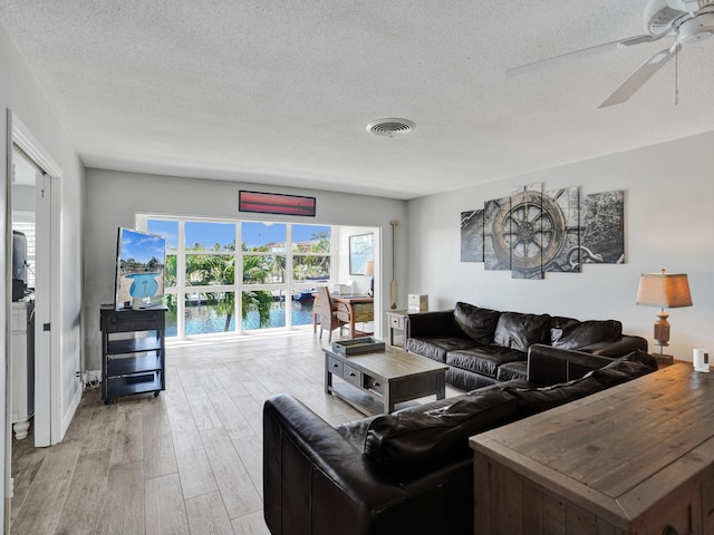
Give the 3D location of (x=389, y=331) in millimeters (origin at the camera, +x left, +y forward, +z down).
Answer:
(-473, 5574, 921)

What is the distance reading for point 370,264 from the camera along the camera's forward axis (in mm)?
6910

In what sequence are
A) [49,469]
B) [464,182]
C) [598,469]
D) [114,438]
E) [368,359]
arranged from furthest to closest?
[464,182] → [368,359] → [114,438] → [49,469] → [598,469]

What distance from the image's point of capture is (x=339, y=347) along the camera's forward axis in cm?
374

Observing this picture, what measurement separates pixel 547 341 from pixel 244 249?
5.20 meters

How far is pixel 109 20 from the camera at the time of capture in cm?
168

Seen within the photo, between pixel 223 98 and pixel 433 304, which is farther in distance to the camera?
pixel 433 304

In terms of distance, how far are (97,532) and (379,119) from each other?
2.92 m

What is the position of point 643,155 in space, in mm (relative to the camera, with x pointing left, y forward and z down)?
(-2603, 3531, -1020)

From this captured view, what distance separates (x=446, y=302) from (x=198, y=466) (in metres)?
4.03

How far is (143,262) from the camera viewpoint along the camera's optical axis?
12.9 feet

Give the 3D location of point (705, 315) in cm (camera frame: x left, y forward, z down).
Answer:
(-283, 315, 39)

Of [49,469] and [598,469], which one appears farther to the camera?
[49,469]

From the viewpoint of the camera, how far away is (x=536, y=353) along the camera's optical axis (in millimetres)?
2928

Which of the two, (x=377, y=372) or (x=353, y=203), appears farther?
(x=353, y=203)

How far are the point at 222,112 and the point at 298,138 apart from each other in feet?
2.41

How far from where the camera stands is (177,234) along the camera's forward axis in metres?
6.57

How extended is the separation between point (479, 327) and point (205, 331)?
4783 mm

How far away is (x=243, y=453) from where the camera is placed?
2.66 m

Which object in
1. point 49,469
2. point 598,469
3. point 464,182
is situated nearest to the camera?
point 598,469

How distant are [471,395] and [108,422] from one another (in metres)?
3.00

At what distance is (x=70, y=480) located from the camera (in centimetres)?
230

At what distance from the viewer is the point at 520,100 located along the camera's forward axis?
2514 mm
